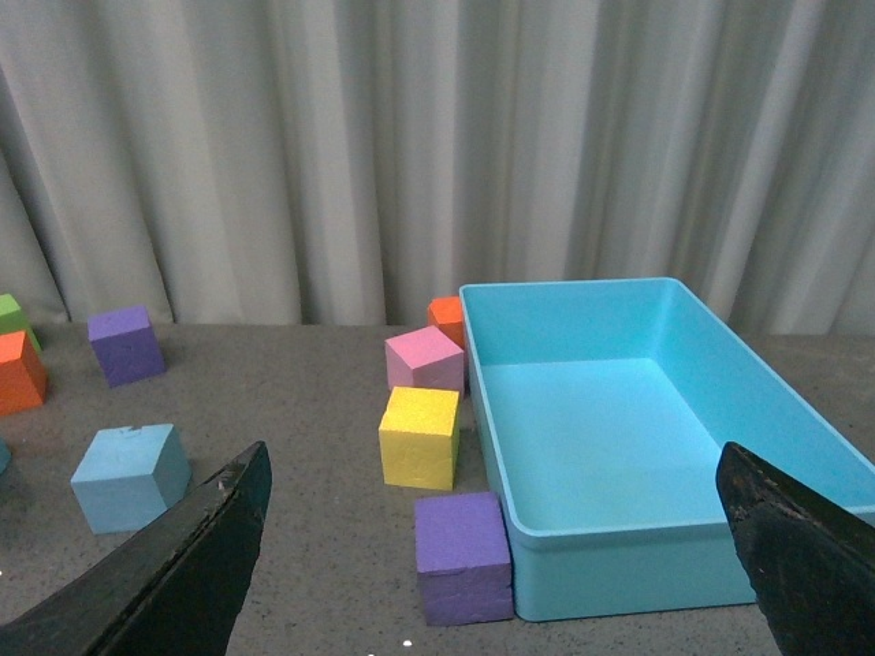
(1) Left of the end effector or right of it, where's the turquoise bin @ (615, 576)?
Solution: From what I can see, right.
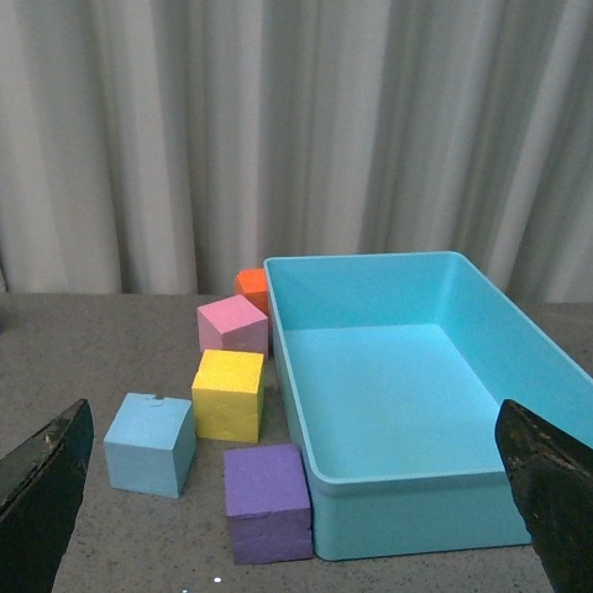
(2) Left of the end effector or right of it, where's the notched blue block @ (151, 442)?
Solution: From what I can see, left.
